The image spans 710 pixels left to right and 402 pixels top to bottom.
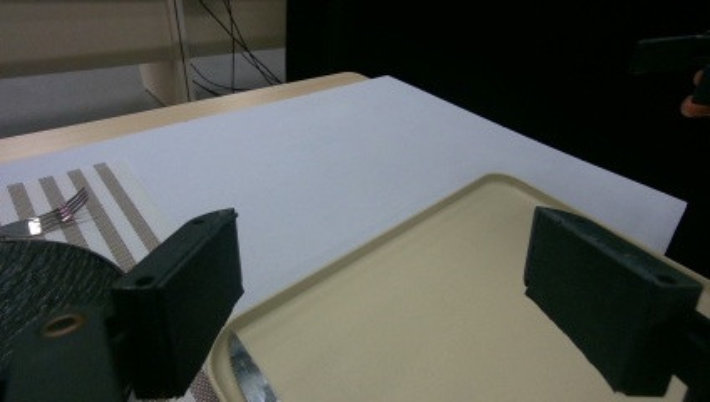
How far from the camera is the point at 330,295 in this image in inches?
11.21

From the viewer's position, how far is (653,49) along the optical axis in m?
0.28

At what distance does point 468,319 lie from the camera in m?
0.28

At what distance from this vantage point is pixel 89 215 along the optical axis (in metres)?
0.32

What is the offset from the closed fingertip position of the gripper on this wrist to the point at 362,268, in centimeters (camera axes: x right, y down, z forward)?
(-0.3, 5.0, 19.7)

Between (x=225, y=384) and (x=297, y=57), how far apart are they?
140.5cm

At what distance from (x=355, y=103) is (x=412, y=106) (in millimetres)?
99

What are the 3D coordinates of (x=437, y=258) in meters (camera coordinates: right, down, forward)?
(0.075, 0.052, 0.330)

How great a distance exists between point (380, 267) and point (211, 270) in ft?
0.80

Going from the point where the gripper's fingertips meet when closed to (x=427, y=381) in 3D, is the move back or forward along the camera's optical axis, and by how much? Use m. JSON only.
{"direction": "forward", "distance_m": 0.128}

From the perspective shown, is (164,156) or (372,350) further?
(164,156)

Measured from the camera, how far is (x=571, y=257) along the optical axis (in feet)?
0.27

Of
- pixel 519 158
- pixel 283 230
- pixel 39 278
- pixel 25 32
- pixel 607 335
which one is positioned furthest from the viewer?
pixel 25 32

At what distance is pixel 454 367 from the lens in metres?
0.25

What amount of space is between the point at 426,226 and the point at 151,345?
1.042 ft

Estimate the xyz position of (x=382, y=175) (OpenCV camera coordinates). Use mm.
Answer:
(33, -32, 440)

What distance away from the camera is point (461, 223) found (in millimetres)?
375

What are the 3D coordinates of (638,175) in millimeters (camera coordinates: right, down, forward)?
(601, -56, 764)

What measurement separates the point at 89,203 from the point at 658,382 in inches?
16.06

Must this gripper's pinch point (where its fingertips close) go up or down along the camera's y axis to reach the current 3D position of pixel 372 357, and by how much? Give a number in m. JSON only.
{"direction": "down", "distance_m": 0.100}

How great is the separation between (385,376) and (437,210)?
0.19 metres

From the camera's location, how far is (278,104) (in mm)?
564

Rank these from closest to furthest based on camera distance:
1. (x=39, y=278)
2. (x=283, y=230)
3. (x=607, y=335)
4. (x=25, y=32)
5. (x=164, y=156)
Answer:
(x=607, y=335) → (x=39, y=278) → (x=283, y=230) → (x=164, y=156) → (x=25, y=32)

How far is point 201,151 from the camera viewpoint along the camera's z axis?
433 mm

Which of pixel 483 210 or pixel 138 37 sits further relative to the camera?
pixel 138 37

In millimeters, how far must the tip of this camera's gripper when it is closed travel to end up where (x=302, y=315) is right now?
180

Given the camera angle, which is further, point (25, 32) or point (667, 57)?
point (25, 32)
